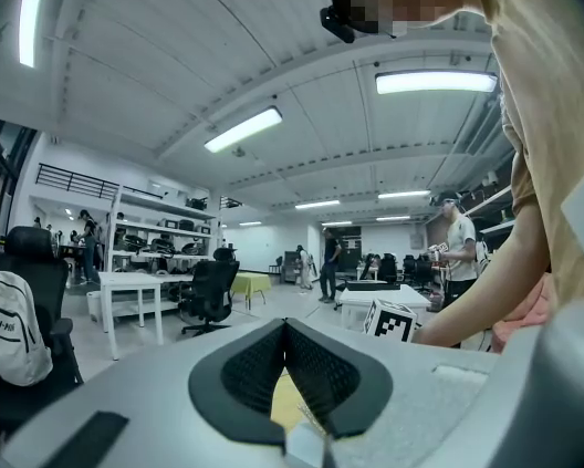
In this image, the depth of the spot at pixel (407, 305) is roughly 92 cm.
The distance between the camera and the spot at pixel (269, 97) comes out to 172 cm.
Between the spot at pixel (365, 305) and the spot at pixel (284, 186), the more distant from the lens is the spot at pixel (284, 186).
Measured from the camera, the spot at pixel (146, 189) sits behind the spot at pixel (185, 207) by 333 cm.
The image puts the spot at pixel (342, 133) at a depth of 234 cm.
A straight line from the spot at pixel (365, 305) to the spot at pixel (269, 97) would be 242 cm long.
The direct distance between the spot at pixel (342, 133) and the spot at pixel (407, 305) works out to 249 cm.
